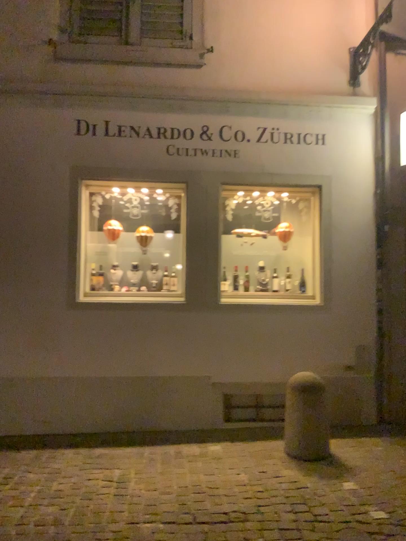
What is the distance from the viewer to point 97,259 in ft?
16.0

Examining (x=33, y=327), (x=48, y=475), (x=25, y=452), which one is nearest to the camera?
(x=48, y=475)

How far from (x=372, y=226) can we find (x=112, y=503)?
11.6 ft

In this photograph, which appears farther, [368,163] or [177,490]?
[368,163]

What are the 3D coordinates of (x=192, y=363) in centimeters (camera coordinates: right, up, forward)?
(-10, -100, 458)

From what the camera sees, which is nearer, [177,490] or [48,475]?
[177,490]

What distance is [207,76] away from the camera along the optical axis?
4.70 m

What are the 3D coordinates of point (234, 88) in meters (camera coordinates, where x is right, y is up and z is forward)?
(0.34, 1.85, 4.78)

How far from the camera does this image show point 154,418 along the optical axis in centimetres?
453

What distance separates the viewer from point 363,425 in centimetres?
459

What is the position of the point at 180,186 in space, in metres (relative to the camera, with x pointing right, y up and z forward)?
(-0.23, 0.82, 4.74)

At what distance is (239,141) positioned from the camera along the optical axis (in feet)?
15.5

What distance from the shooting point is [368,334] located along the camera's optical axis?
4691 mm

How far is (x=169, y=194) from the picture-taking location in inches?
190

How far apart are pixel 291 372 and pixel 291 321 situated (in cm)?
52

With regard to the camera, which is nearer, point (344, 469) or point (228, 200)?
point (344, 469)

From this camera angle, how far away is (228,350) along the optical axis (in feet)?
15.1

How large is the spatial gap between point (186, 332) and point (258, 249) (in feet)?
3.78

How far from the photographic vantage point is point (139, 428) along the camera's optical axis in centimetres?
447

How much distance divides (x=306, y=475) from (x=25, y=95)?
4337mm

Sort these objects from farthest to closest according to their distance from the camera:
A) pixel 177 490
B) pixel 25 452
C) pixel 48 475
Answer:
pixel 25 452 > pixel 48 475 > pixel 177 490

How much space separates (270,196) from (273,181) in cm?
15

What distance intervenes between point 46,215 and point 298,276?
2.68m
